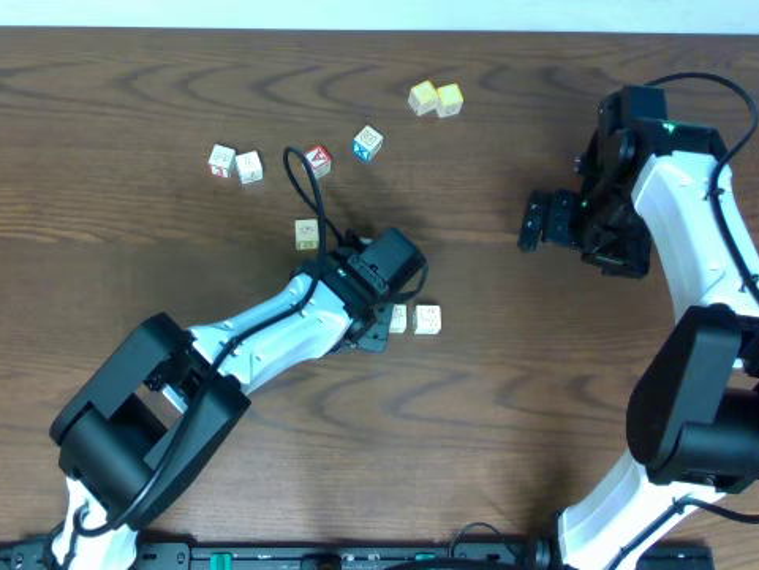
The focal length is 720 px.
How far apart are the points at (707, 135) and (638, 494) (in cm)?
30.6
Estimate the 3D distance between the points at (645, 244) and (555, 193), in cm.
11.6
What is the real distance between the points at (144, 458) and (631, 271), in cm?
58.0
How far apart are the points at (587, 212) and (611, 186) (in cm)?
7.8
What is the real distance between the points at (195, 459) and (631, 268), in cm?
54.3
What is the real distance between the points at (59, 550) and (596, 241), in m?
0.609
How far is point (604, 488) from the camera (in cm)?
62.1
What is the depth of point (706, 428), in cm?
48.6
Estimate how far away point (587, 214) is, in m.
0.741
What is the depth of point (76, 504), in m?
0.550
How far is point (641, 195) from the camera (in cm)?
60.9
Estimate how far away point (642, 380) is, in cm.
52.9
